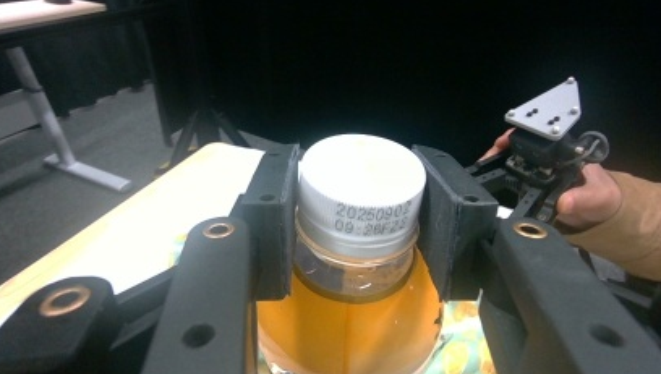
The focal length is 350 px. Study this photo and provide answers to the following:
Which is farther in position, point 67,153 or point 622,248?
point 67,153

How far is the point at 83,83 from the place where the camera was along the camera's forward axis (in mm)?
2089

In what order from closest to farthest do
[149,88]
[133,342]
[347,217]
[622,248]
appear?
[133,342] < [347,217] < [622,248] < [149,88]

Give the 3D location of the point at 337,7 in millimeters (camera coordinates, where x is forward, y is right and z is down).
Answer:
(1141, 24, -588)

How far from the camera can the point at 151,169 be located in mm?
1695

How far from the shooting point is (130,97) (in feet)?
7.725

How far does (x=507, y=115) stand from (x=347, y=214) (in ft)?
1.044

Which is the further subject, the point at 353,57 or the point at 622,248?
the point at 353,57

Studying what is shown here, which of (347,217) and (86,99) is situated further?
(86,99)

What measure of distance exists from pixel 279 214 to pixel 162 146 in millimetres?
2010

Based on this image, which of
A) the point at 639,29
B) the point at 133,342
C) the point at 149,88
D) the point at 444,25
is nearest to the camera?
the point at 133,342

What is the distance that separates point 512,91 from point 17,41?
1303 millimetres

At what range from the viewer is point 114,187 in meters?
1.536

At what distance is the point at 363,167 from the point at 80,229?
5.278ft

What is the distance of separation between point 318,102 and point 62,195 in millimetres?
1182

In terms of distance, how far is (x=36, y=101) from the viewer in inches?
56.74

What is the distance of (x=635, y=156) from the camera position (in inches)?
38.01

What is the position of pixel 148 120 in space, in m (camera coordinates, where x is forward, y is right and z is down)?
(2.100, -1.090, -0.398)

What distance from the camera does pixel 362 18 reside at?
1.126 meters

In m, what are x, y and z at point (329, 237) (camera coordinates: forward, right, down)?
(0.087, 0.000, 0.012)

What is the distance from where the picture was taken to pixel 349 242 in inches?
3.35

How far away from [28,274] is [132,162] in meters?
1.491

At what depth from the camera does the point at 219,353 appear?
46mm
